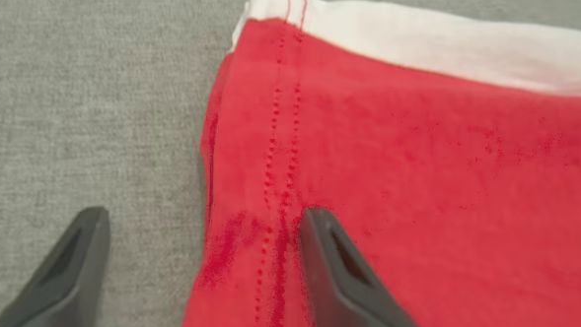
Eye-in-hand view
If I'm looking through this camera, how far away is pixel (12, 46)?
about 151 mm

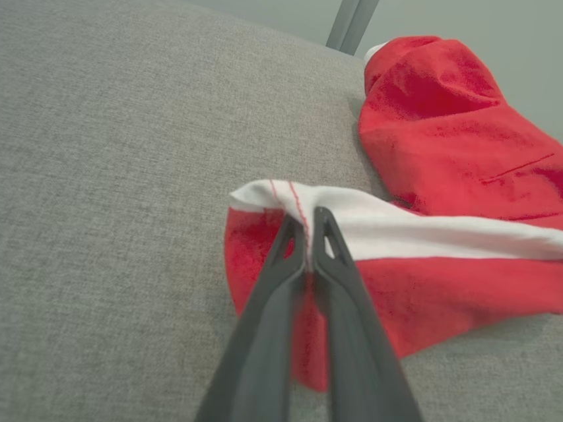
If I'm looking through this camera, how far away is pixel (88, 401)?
about 106 mm

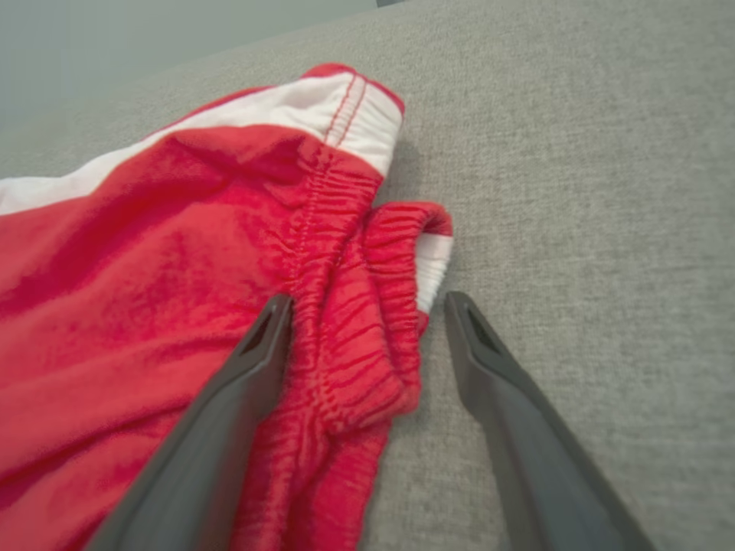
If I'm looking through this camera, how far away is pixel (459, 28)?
about 177 mm

